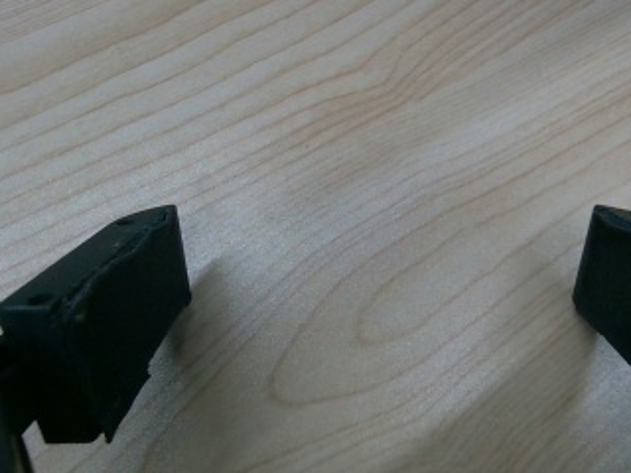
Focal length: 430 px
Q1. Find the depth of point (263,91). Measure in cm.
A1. 12 cm

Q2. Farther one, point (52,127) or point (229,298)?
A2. point (52,127)

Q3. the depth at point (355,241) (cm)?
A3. 10 cm

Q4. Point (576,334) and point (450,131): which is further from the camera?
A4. point (450,131)

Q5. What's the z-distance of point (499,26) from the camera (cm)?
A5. 13 cm

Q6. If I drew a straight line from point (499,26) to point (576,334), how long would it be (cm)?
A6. 10 cm

